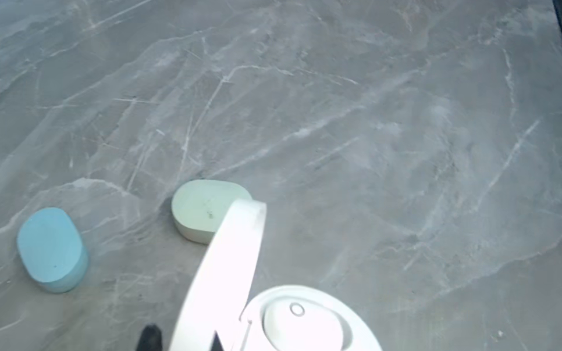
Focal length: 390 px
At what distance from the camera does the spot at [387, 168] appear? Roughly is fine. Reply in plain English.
Its depth is about 14 inches.

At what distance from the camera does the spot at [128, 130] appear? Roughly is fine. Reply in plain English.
Its depth is about 14 inches.

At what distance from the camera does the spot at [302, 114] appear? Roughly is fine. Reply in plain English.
Its depth is about 15 inches.

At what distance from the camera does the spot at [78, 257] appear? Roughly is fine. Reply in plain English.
Its depth is about 10 inches.

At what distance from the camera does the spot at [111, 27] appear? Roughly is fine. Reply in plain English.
Its depth is about 17 inches.

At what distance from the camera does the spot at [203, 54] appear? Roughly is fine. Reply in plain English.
Its depth is about 16 inches.

